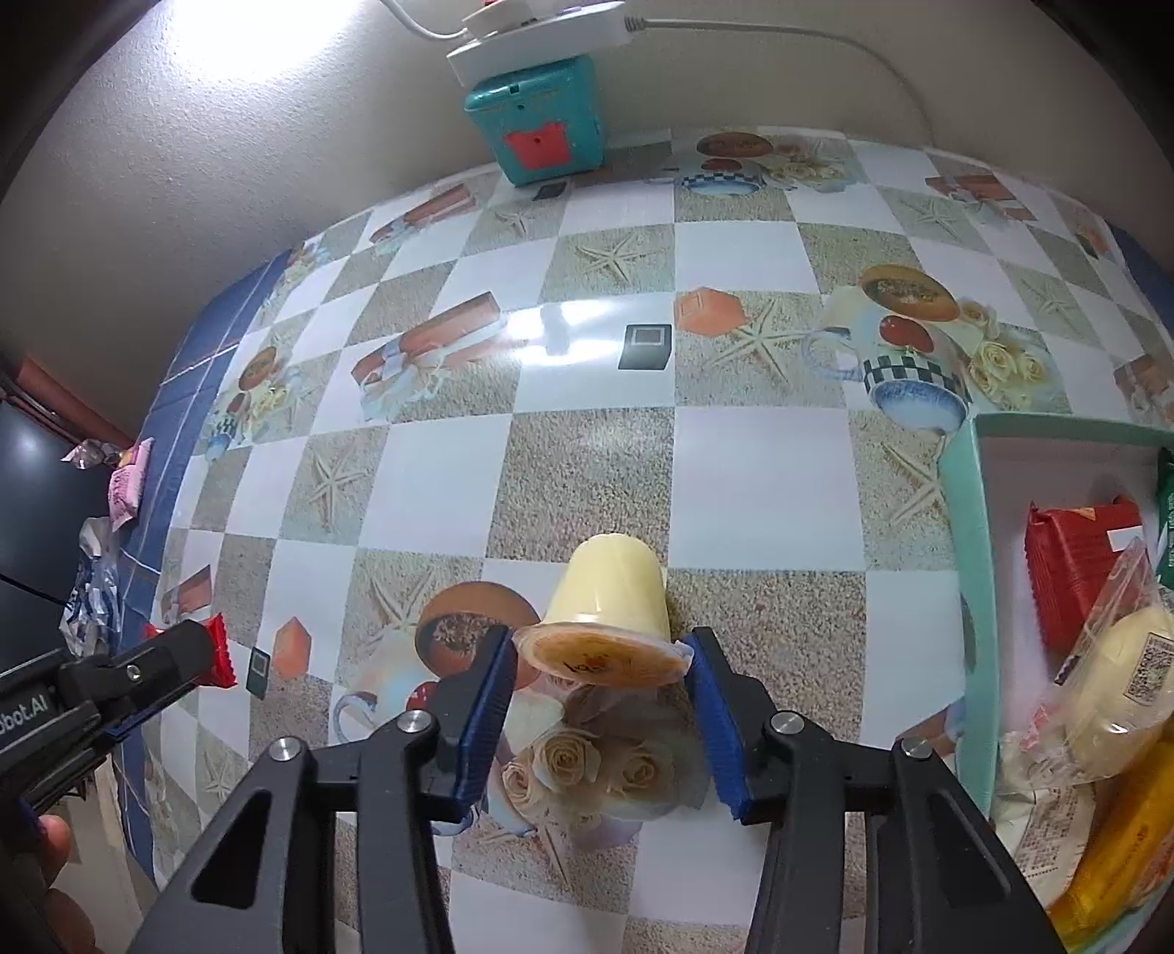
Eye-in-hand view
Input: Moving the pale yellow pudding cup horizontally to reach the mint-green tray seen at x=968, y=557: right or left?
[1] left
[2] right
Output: [2]
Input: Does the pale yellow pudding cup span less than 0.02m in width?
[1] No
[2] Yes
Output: [1]
